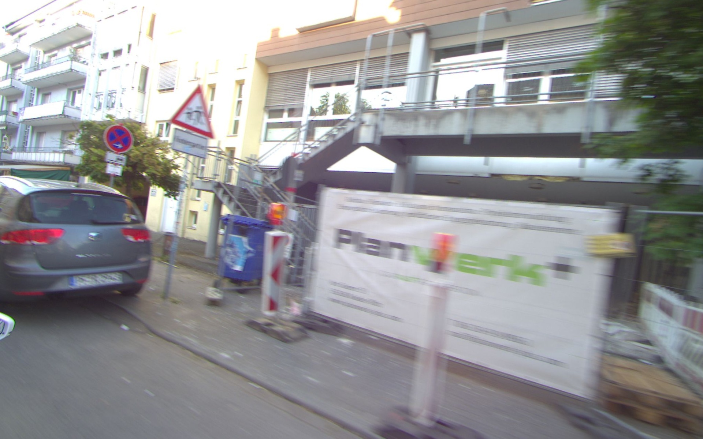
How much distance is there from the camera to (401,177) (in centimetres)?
1120

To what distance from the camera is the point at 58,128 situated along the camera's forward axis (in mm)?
24846

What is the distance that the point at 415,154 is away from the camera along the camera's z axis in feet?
35.1

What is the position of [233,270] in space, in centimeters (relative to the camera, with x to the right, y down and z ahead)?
(-215, 71, 649)

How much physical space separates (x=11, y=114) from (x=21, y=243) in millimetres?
34593

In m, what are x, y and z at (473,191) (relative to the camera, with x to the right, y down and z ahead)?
(4.69, -1.43, 14.09)

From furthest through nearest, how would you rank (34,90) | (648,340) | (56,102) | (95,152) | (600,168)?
(34,90) > (56,102) > (95,152) > (600,168) > (648,340)

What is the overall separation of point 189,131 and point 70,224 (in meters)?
2.03

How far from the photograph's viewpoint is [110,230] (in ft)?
14.7

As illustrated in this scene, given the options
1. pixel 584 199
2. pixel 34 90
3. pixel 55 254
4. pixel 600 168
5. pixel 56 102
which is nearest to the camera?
pixel 55 254

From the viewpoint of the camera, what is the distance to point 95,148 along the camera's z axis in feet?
37.3

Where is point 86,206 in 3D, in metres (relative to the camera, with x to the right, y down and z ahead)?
(-3.24, -0.27, 4.39)

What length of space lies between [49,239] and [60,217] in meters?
0.25

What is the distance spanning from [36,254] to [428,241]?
14.3 feet

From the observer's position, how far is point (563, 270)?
11.5 feet

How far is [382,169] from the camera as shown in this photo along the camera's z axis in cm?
1244

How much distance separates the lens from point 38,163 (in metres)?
23.7

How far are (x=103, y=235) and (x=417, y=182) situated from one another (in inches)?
435

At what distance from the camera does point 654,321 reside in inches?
286

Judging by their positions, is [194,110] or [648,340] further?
[648,340]

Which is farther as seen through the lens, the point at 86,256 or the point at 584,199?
the point at 584,199

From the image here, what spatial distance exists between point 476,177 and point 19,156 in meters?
31.4

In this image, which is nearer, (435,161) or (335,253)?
(335,253)
